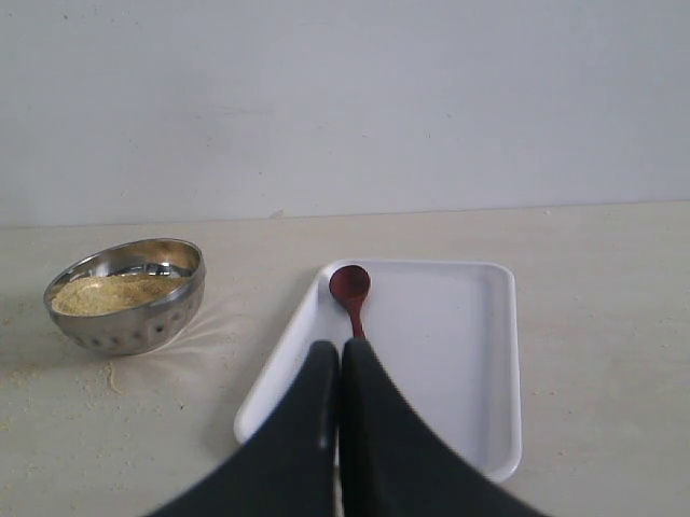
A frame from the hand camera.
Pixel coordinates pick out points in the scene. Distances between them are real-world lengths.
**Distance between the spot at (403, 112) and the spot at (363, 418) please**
around 58.3 cm

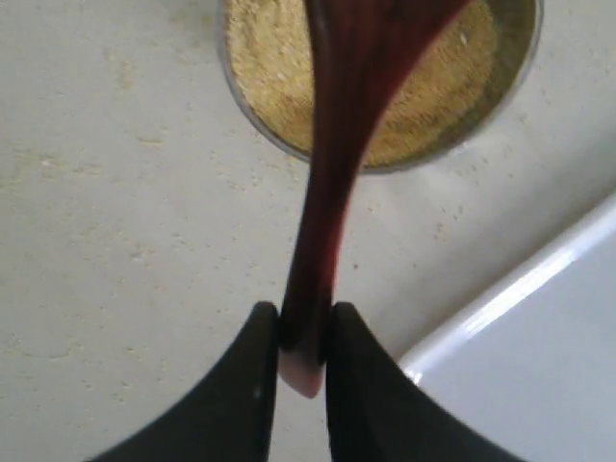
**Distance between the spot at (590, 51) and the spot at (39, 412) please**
around 39.1 cm

